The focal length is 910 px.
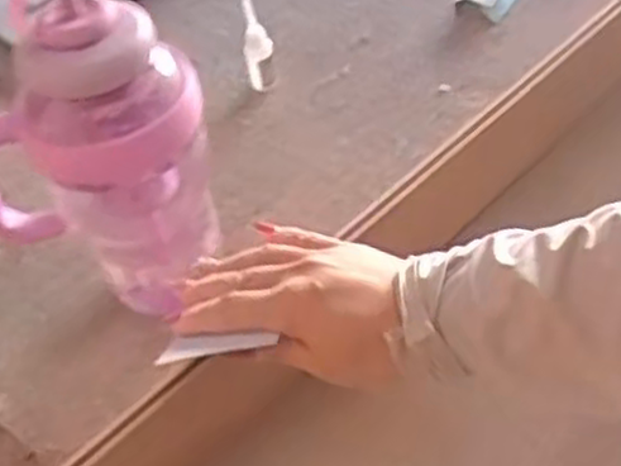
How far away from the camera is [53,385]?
659 millimetres

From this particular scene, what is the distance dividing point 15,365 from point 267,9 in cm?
43.3

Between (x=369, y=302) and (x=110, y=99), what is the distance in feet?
0.64

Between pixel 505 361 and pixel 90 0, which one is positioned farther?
pixel 90 0

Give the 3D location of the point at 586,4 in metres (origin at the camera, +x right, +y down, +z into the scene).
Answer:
(0.284, -0.235, 0.906)

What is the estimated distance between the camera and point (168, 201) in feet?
2.06

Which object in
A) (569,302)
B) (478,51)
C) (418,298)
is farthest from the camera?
(478,51)

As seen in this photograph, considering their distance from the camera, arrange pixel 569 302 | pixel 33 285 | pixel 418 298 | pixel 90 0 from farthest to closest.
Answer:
pixel 33 285
pixel 90 0
pixel 418 298
pixel 569 302

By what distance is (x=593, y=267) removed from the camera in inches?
16.15

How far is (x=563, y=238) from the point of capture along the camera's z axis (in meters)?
0.42

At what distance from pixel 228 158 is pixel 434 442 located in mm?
303

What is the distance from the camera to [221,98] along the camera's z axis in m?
0.82

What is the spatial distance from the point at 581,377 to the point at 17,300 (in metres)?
0.45

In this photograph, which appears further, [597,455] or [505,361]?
[597,455]

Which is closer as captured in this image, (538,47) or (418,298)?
(418,298)

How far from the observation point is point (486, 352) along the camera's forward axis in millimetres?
438

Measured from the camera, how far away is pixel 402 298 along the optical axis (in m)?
0.47

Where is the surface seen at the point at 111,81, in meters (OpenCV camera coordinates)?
(-0.112, -0.086, 0.526)

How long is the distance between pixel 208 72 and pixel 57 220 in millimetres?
273

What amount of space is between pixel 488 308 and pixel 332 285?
8.4 centimetres

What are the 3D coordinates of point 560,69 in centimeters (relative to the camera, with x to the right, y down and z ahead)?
(19.4, -12.6, 68.5)

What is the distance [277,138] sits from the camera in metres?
0.80

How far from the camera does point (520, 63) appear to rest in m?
0.84
